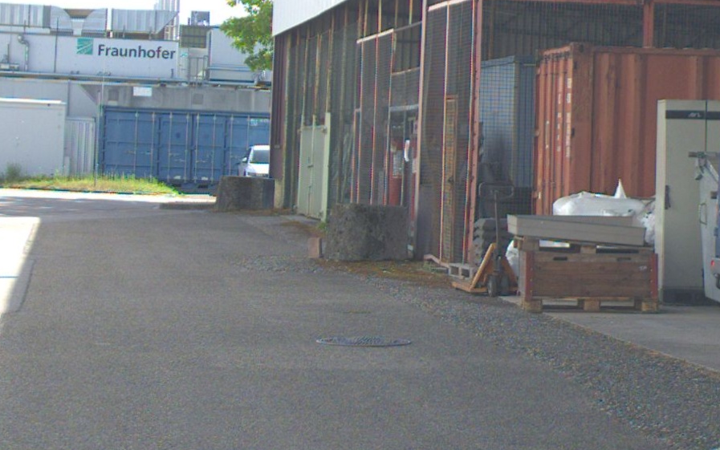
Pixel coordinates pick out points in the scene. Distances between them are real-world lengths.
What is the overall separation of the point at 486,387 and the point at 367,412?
1862mm

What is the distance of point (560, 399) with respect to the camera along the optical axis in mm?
16612

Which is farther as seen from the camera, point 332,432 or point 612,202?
point 612,202

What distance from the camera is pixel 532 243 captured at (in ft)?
91.0

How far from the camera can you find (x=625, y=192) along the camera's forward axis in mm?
29031

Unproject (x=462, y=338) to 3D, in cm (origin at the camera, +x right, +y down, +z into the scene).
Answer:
(79, 87, 2123)

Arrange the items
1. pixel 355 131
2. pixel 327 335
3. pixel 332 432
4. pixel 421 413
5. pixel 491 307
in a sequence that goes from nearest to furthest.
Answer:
pixel 332 432 < pixel 421 413 < pixel 327 335 < pixel 491 307 < pixel 355 131

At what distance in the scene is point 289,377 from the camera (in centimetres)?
1762

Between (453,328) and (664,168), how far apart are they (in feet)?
22.6

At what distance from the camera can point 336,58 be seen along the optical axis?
5491 centimetres

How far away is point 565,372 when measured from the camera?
18667 mm

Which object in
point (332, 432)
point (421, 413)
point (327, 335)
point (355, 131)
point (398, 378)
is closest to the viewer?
point (332, 432)

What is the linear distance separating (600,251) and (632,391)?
8144mm

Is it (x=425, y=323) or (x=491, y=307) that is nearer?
(x=425, y=323)

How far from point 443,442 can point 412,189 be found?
27554 millimetres

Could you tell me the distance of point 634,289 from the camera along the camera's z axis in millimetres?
24915

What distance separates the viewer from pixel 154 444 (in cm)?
1375

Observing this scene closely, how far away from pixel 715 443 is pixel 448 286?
14675mm

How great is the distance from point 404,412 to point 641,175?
1376 cm

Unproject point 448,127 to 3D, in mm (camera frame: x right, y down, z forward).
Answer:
(1129, -1237, 35020)

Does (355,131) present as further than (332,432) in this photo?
Yes

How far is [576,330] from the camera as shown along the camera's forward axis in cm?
2266

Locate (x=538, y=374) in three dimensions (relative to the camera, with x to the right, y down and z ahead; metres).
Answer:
(1.19, 0.99, 18.34)
